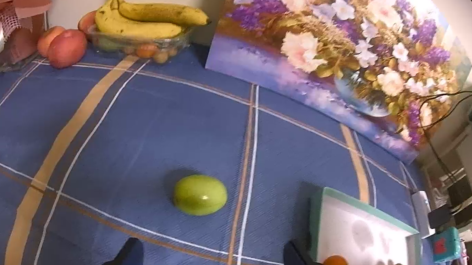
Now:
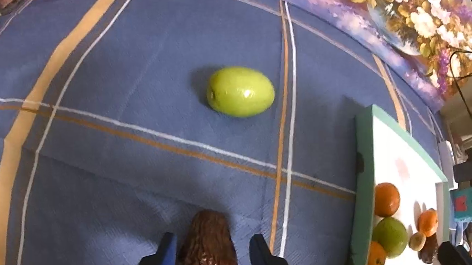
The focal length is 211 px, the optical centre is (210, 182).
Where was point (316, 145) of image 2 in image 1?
[267, 231]
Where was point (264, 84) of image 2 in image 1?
[218, 189]
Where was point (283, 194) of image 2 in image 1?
out of view
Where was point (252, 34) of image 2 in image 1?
[220, 130]
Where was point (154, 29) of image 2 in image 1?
[137, 127]
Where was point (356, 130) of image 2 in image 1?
[311, 211]
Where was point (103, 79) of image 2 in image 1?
[96, 174]
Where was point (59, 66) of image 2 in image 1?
[61, 153]
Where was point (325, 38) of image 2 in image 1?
[291, 120]
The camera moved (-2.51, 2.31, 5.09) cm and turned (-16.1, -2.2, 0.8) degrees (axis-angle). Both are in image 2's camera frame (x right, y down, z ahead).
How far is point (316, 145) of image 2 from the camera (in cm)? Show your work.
Same point in image 1: (267, 231)
Lens distortion: too large to triangulate
Depth by eye: about 17.1 cm
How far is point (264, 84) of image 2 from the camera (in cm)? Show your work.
Same point in image 1: (218, 189)
Lens distortion: too large to triangulate
Depth by eye: about 13.7 cm
